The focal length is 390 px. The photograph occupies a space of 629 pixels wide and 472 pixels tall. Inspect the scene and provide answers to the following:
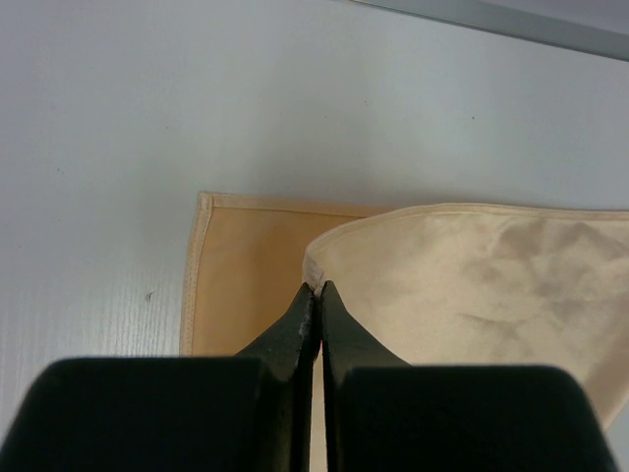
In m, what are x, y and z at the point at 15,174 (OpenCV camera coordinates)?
(-0.173, -0.036, 0.216)

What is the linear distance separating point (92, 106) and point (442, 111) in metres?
0.234

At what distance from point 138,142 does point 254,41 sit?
100 millimetres

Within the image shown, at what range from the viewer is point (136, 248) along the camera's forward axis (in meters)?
0.230

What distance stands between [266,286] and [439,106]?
0.597ft

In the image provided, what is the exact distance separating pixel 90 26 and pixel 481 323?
33.3 centimetres

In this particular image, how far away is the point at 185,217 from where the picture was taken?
23.7 cm

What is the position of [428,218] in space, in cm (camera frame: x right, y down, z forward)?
(8.0, -1.4, 28.2)

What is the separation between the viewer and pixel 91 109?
0.227m

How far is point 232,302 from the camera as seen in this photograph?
242 millimetres

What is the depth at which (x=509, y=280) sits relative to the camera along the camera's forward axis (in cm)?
30.1

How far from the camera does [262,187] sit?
250 mm

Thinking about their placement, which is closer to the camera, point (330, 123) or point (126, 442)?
point (126, 442)

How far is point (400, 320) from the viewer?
28.1 centimetres

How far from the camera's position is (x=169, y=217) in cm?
23.5

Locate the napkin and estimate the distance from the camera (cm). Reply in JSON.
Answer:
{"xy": [472, 285], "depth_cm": 29.5}

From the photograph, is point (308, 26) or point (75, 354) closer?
point (75, 354)

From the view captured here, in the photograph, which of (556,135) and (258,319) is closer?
(258,319)
